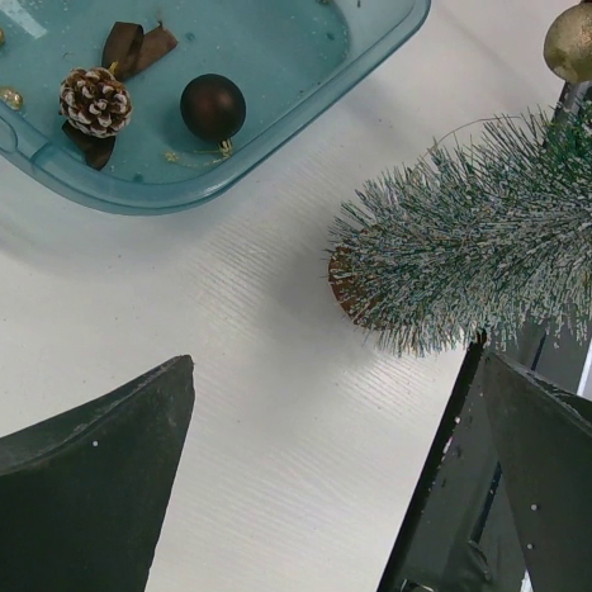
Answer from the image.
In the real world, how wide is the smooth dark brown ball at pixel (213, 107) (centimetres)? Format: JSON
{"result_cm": 4.6}
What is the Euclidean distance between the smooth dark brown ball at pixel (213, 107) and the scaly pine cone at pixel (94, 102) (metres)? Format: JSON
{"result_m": 0.077}
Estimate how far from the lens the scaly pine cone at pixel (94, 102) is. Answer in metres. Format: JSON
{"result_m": 0.321}
